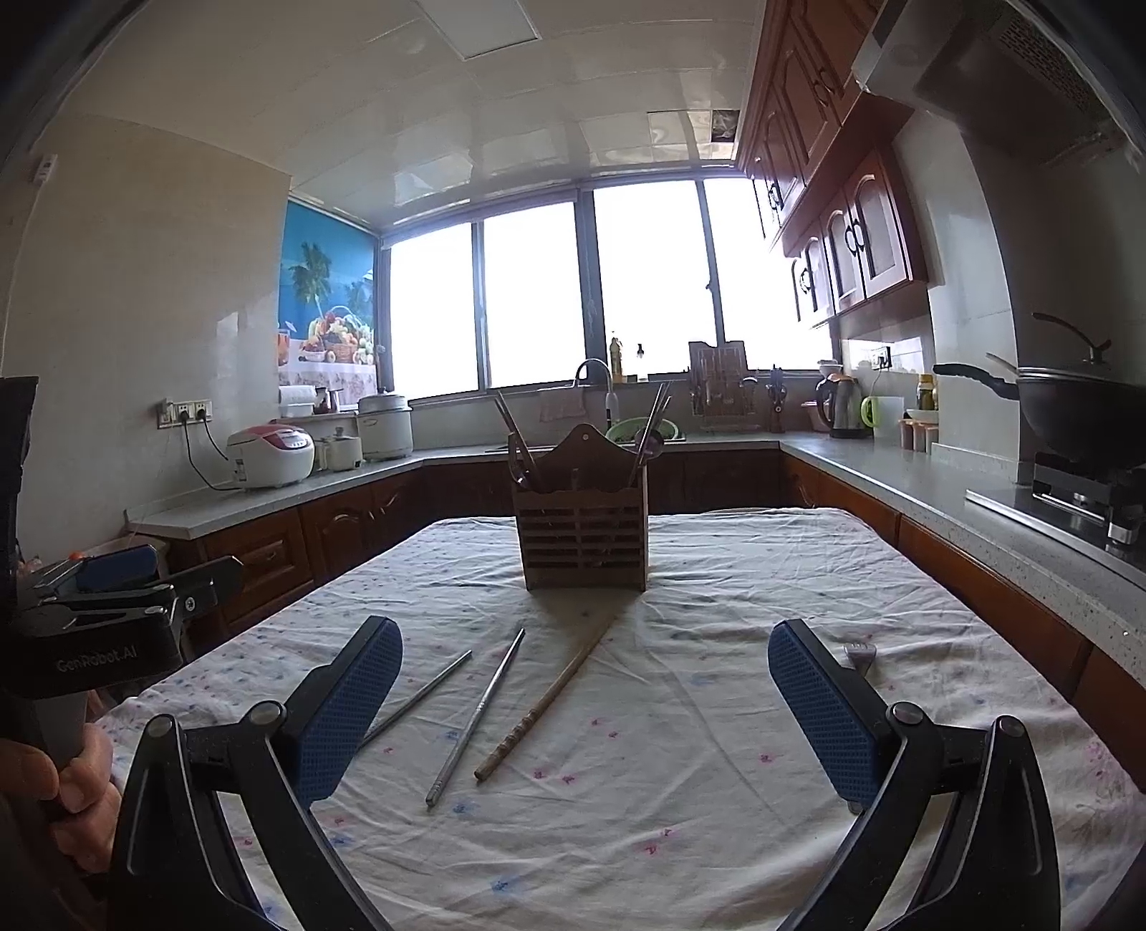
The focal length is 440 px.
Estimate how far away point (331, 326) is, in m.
2.042
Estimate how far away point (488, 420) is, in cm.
232.5
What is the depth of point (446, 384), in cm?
253.4
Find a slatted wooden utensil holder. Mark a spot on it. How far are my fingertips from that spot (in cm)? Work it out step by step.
Where the fingertips would meet: at (585, 613), depth: about 12.9 cm
Slatted wooden utensil holder: at (582, 535), depth: about 49.2 cm
Ahead = object depth - fingertip depth = 49.2 - 12.9 = 36.3 cm
Right of the fingertips: about 0.0 cm
Down from the fingertips: about 1.2 cm
Distance = sqrt(ahead^2 + right^2 + down^2) = sqrt(36.3^2 + 0.0^2 + 1.2^2) = 36.3 cm
